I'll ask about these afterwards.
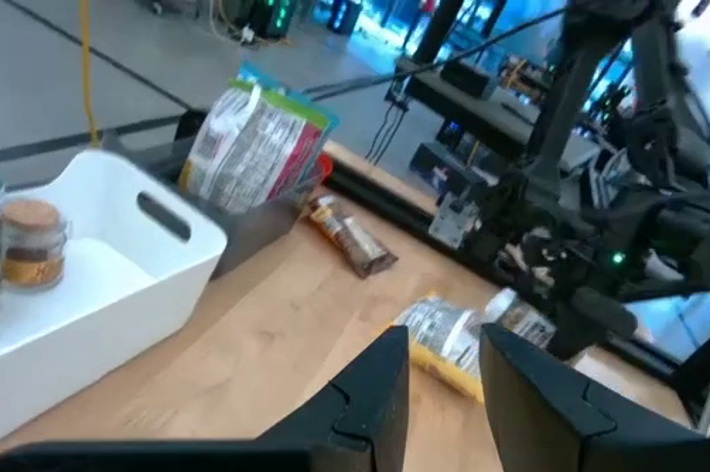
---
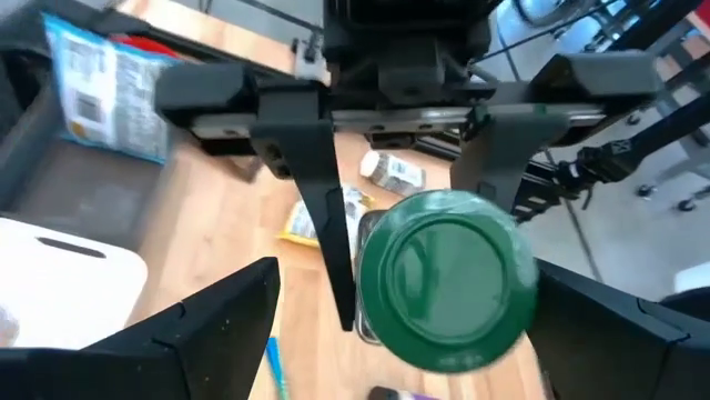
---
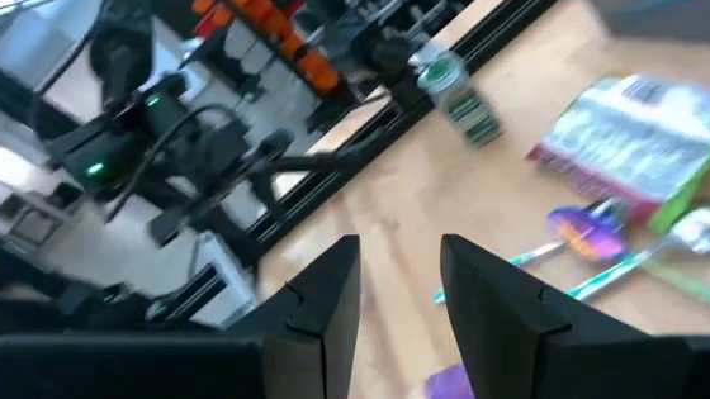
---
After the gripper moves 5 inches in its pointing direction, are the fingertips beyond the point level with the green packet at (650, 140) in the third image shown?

no

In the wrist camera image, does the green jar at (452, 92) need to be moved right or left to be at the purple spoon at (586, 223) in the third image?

right

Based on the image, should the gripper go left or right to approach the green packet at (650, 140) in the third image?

right

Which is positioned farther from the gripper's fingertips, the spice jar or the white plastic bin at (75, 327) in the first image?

spice jar

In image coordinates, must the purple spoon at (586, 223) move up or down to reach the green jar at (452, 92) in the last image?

up

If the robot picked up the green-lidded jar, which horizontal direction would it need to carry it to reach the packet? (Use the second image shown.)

left

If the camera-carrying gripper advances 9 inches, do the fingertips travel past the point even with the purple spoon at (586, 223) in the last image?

yes

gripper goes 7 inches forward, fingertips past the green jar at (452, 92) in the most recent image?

no

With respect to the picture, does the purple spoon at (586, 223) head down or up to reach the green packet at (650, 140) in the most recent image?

up

